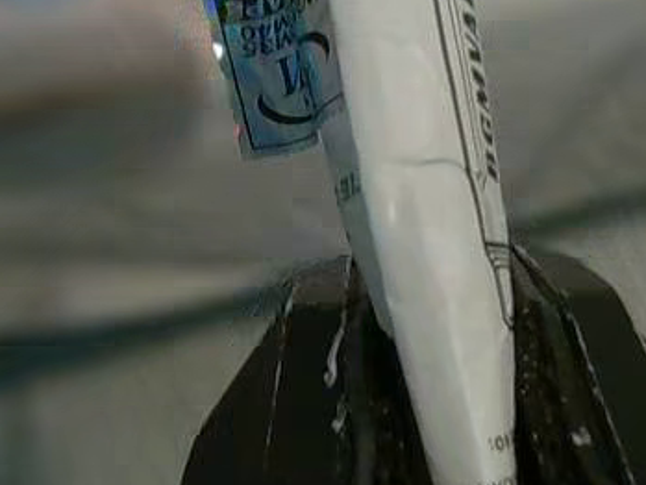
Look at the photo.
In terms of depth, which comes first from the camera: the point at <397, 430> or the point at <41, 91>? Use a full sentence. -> In the depth comparison of the point at <397, 430> and the point at <41, 91>, the closer one is the point at <397, 430>.
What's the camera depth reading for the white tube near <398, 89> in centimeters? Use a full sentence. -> The white tube near <398, 89> is at a depth of 6.4 centimetres.
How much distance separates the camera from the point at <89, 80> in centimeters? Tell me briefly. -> The point at <89, 80> sits 21.2 centimetres from the camera.
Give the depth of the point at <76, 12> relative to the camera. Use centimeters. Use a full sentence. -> The point at <76, 12> lies at roughly 19.4 centimetres from the camera.
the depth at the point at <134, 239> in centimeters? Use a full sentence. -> The camera sees the point at <134, 239> at a depth of 36.3 centimetres.
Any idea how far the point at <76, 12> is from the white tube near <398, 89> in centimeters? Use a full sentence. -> The point at <76, 12> and the white tube near <398, 89> are 15.4 centimetres apart.
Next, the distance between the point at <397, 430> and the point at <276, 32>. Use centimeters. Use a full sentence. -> The point at <397, 430> and the point at <276, 32> sit about 6.5 centimetres from each other.
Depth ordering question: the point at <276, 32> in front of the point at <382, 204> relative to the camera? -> no
